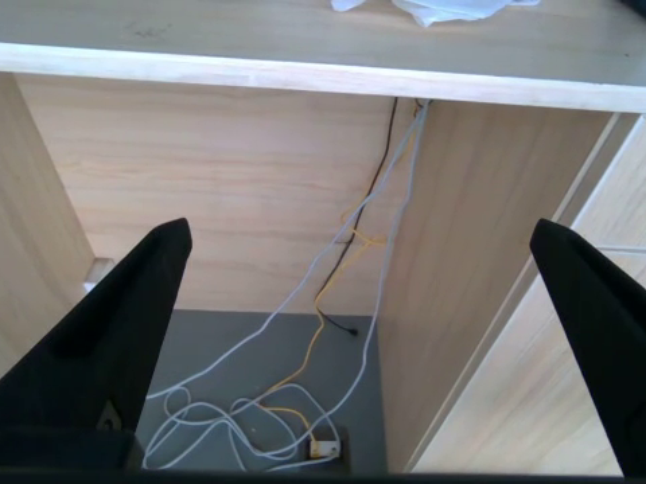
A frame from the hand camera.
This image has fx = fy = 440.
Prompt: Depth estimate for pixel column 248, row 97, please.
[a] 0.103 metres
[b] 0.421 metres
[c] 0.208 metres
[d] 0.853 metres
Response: d

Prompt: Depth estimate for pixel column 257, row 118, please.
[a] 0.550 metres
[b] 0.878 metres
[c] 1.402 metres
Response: b

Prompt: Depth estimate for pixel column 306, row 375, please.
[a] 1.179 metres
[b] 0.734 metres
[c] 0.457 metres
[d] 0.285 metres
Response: a

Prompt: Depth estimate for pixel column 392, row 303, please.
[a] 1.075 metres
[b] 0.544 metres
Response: a

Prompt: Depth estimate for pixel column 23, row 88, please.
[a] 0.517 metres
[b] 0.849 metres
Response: b

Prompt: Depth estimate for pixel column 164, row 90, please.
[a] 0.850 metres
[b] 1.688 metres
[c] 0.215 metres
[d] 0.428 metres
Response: a

